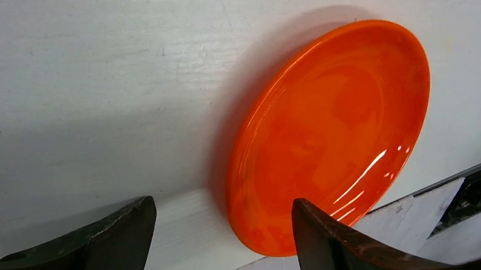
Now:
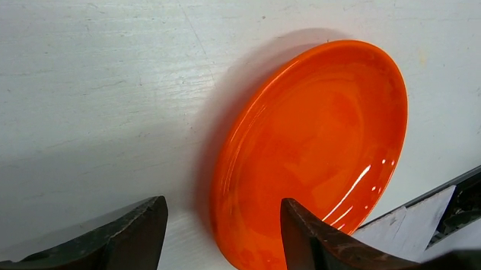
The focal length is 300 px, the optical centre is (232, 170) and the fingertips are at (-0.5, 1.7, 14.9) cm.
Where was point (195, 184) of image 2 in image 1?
[211, 161]
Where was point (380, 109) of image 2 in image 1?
[401, 94]
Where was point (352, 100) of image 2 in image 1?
[372, 86]
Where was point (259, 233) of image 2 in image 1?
[271, 213]
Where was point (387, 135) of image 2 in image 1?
[405, 121]
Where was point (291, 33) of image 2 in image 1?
[320, 10]
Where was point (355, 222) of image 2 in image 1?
[365, 207]
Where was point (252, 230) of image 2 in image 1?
[264, 210]
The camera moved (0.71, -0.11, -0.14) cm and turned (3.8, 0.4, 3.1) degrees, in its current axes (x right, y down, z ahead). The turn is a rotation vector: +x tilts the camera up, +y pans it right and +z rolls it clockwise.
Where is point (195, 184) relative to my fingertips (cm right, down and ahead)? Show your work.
In image 1: (211, 161)
Lens distortion: small
Corrected for the turn = (211, 161) rotated by (-3.8, -0.4, -3.1) degrees = (209, 182)
Parallax in x = 209 - 195 = 14 px
Pixels from centre = 209 - 232 = -23 px
Depth = (focal length * move right - pixels from centre * move ahead) / parallax = (300 * 0.71 - (-23) * (-0.14)) / 14 = (213 - 3.22) / 14 = 209.78 / 14 = 15.0 cm
Right of the camera = (x - centre x) * depth / focal length = (195 - 232) * 15.0 / 300 = -1.9 cm
Down from the camera = (y - centre y) * depth / focal length = (184 - 170) * 15.0 / 300 = 0.7 cm
From the fingertips = (right, down, depth) - fingertips = (-1.9, 0.7, 15.0) - (-0.5, 1.7, 14.9) = (-1.4, -1.0, 0.1) cm
Would the fingertips close on that exact spot? maybe
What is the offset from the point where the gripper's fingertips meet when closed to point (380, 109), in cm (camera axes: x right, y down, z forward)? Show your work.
In image 1: (401, 94)
Lens distortion: small
Corrected for the turn = (401, 94) rotated by (-3.8, -0.4, -3.1) degrees = (392, 106)
Parallax in x = 392 - 380 = 12 px
Pixels from centre = 392 - 232 = 160 px
Depth = (focal length * move right - pixels from centre * move ahead) / parallax = (300 * 0.71 - 160 * (-0.14)) / 12 = (213 - (-22.4)) / 12 = 235.4 / 12 = 19.6 cm
Right of the camera = (x - centre x) * depth / focal length = (380 - 232) * 19.6 / 300 = 9.7 cm
Down from the camera = (y - centre y) * depth / focal length = (109 - 170) * 19.6 / 300 = -4.0 cm
From the fingertips = (right, down, depth) - fingertips = (9.7, -4.0, 19.6) - (-0.5, 1.7, 14.9) = (10.2, -5.7, 4.7) cm
Would the fingertips close on that exact spot? no
